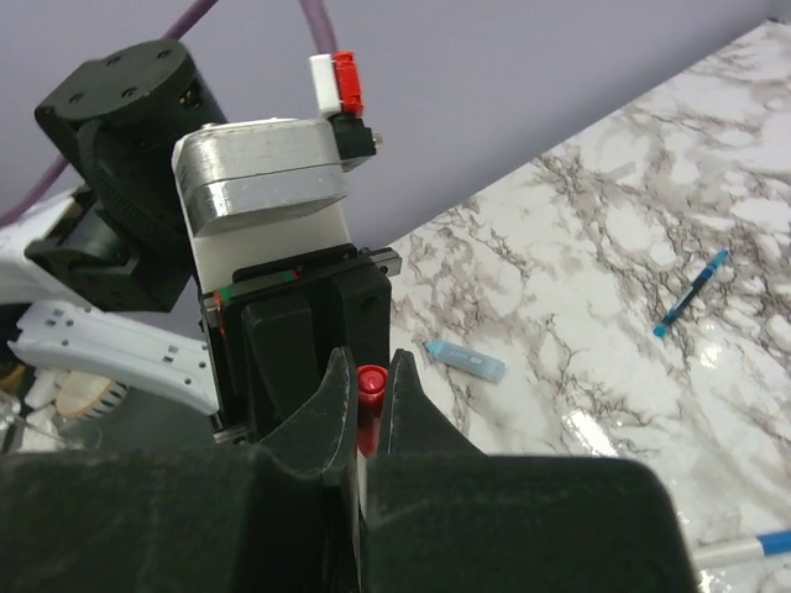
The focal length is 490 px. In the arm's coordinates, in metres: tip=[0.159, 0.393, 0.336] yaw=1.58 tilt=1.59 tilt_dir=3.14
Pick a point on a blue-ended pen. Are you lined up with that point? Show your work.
Blue-ended pen: pixel (698, 283)
Where the gripper would land if lowered straight down: (558, 576)
Offset right in the image ≈ 0.189 m
Offset up in the image ≈ 0.232 m
Image right, in the arm's axes = (cos(yaw), sin(yaw)) = (cos(1.58), sin(1.58)) = (-0.009, 1.000)
Image up, in the arm's axes = (-sin(yaw), cos(yaw)) = (-1.000, -0.009)
Move = offset right * image right + offset up * image up = 0.189 * (-0.009, 1.000) + 0.232 * (-1.000, -0.009) = (-0.234, 0.187) m
New position = tip + move = (0.159, 0.393) + (-0.234, 0.187) = (-0.075, 0.580) m
Distance to move = sqrt((-0.234)^2 + 0.187^2) = 0.300 m
Lined up (within 0.02 m)? 0.300 >= 0.02, so no
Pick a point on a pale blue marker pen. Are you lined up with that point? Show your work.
Pale blue marker pen: pixel (457, 357)
Where the gripper would land if lowered straight down: (558, 576)
Offset right in the image ≈ -0.057 m
Offset up in the image ≈ 0.215 m
Image right, in the arm's axes = (cos(yaw), sin(yaw)) = (cos(1.58), sin(1.58)) = (-0.009, 1.000)
Image up, in the arm's axes = (-sin(yaw), cos(yaw)) = (-1.000, -0.009)
Move = offset right * image right + offset up * image up = -0.057 * (-0.009, 1.000) + 0.215 * (-1.000, -0.009) = (-0.214, -0.059) m
New position = tip + move = (0.159, 0.393) + (-0.214, -0.059) = (-0.055, 0.334) m
Distance to move = sqrt((-0.214)^2 + (-0.059)^2) = 0.222 m
Lined up (within 0.02 m)? 0.222 >= 0.02, so no
